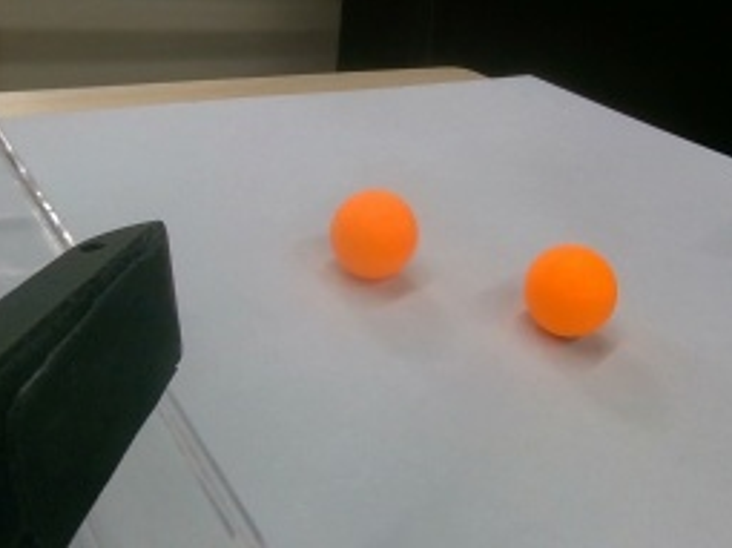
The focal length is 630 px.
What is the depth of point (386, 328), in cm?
26.0
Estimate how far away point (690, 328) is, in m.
0.303
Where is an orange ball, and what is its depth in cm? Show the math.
Position in the image: (374, 228)
Edge pixels: (343, 204), (404, 265)
Span in the image = sqrt((404 - 343)^2 + (265 - 204)^2) = 86 px
True span ≈ 3.8 cm
Distance from the camera = focal length * true span / span in the image = 630 * 3.8 / 86 = 27.8 cm
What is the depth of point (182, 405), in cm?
20.4
